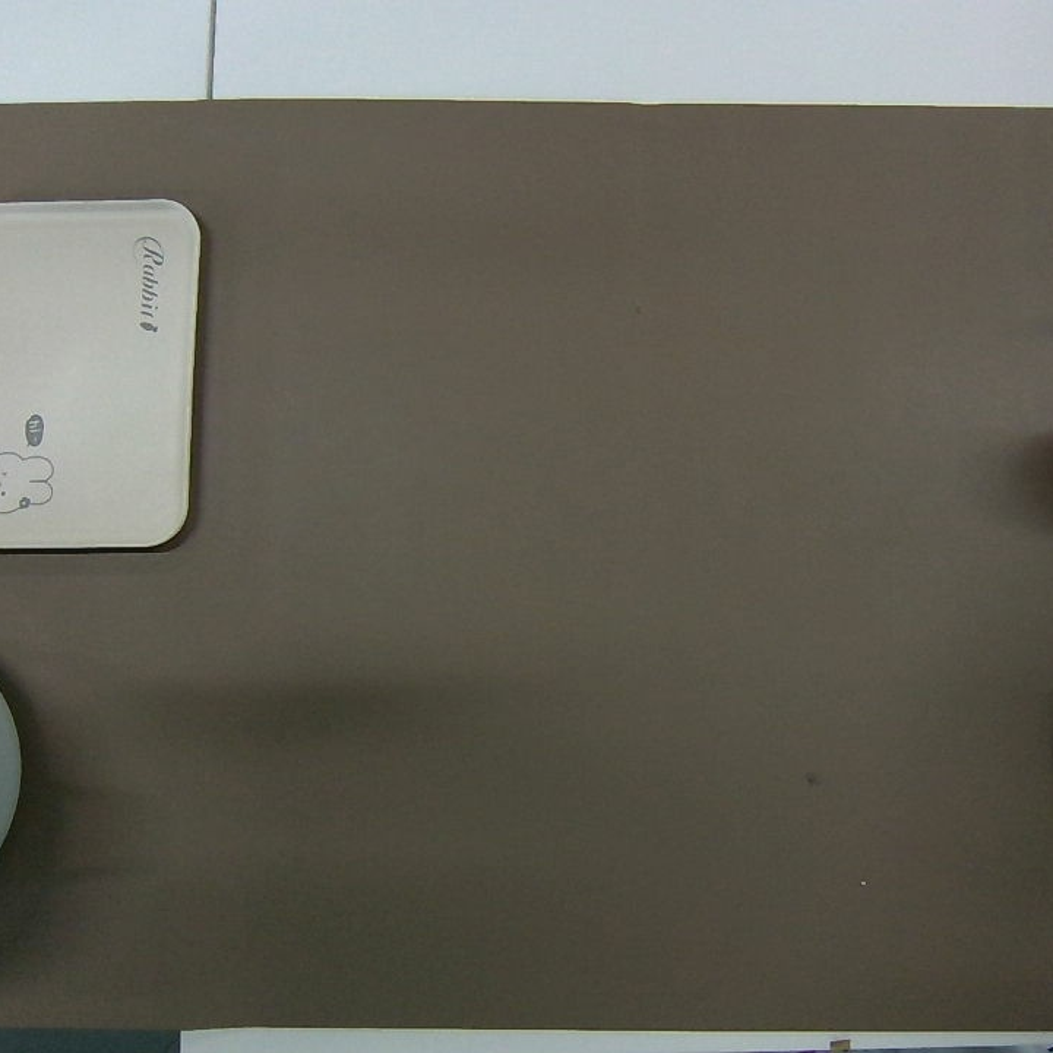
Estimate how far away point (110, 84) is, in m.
0.909
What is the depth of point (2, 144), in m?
0.902
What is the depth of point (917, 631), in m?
0.850
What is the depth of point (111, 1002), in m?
0.808
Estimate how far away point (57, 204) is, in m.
0.883
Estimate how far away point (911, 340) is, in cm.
87.9
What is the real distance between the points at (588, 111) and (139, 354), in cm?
44.9
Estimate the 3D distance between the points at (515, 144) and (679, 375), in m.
0.254
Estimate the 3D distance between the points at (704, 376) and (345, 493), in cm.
32.7
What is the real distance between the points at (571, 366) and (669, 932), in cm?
48.3
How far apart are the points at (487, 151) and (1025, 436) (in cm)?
53.7
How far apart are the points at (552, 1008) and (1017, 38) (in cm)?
93.9
